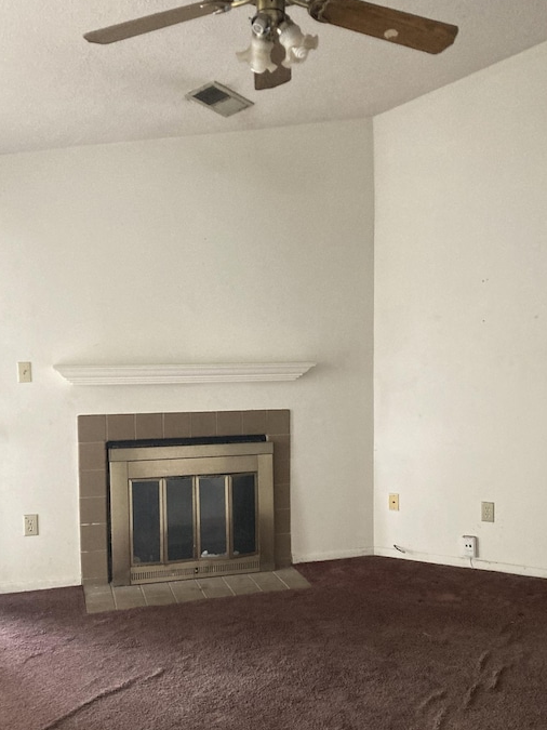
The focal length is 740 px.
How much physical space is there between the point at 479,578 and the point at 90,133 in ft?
9.73

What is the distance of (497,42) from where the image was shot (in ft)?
11.3

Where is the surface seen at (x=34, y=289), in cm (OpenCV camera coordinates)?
(-122, -38, 387)

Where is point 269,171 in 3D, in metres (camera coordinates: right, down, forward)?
(-0.02, -1.06, 4.12)

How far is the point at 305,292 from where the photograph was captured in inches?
165

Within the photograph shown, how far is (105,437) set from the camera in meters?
3.90

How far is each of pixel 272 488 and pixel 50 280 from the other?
1.61 m

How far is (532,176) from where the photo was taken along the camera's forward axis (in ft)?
12.2

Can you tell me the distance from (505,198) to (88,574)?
114 inches

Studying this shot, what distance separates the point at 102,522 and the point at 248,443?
2.85ft

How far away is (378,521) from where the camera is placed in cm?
430

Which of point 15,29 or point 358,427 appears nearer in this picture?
point 15,29

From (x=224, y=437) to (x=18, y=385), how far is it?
109 cm

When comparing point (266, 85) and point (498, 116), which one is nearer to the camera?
point (266, 85)

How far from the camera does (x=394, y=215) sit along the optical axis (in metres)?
4.21

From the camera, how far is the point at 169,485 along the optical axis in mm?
3949

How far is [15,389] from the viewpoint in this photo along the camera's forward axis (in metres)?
3.85

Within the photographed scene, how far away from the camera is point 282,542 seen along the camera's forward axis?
13.6ft

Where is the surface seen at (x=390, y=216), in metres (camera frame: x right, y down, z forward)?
(0.66, -0.83, 4.22)

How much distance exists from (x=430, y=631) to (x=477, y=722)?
0.77 metres

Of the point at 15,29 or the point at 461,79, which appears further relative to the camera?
the point at 461,79
